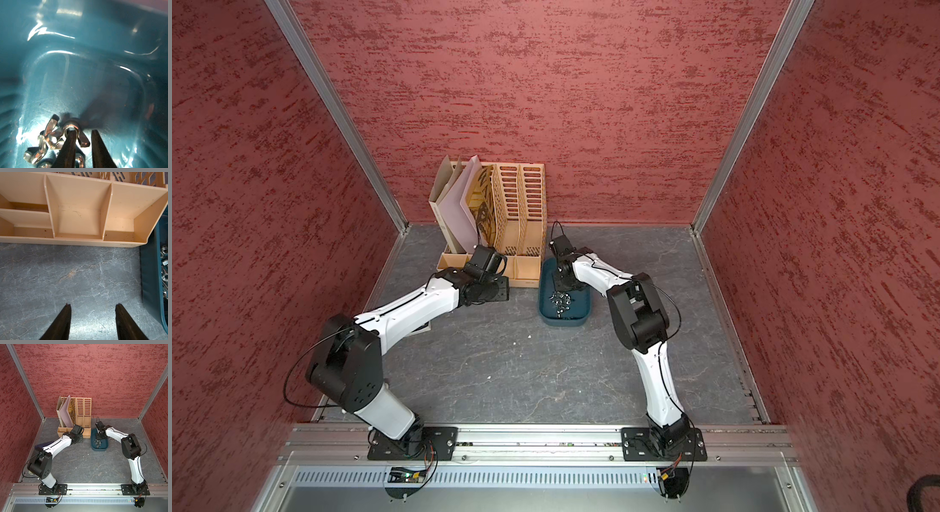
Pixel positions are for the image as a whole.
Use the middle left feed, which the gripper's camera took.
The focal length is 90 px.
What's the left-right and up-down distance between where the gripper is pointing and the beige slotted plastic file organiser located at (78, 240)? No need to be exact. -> 24 mm to the left, 38 mm up
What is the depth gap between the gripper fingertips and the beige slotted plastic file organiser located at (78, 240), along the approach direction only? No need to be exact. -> approximately 88 mm
